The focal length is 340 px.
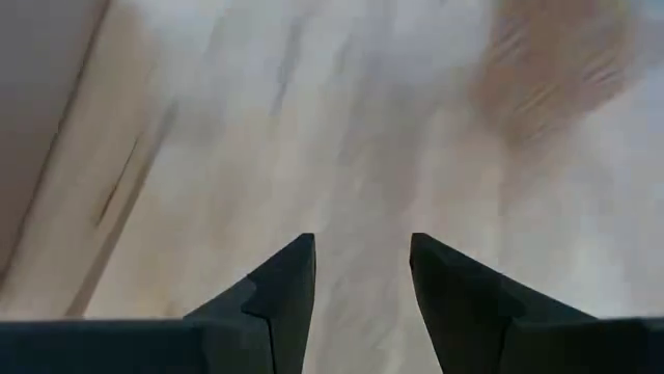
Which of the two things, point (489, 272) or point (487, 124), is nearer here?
point (489, 272)

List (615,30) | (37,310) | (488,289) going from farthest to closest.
(615,30) > (37,310) > (488,289)

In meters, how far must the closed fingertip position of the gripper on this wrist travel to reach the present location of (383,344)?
0.09

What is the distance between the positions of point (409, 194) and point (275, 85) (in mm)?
125

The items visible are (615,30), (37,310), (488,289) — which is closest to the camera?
(488,289)

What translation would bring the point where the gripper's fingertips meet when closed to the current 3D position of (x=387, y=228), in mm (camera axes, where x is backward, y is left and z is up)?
(-92, -22, -3)

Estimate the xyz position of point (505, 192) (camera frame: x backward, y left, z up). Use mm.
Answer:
(-209, -107, -1)

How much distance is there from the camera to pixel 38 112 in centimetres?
21.2

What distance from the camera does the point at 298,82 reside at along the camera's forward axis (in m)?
0.24

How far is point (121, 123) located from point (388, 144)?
0.615 ft

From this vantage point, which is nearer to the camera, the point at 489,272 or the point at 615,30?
the point at 489,272

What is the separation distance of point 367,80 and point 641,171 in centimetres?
18.7

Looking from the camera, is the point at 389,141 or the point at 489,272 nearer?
the point at 489,272

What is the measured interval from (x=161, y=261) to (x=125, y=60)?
0.17 m

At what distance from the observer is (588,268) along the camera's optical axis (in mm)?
189

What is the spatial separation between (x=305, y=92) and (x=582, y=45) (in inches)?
8.44

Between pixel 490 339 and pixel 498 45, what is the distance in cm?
25.7

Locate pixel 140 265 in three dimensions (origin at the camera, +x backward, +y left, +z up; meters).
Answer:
(-0.195, 0.113, -0.043)

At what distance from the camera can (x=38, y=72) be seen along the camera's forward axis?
0.690 ft

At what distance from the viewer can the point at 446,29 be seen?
26.3 cm

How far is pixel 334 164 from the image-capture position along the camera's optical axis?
0.22m

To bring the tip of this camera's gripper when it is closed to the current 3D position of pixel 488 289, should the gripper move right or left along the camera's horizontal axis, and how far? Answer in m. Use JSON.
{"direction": "right", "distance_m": 0.021}

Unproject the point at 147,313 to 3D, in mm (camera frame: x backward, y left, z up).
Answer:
(-185, 103, -68)

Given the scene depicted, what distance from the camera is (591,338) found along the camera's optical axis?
40mm

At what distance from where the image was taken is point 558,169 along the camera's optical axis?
8.43 inches

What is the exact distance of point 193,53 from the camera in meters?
0.26

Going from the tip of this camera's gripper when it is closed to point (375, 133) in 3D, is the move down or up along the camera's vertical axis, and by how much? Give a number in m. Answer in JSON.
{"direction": "up", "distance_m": 0.058}
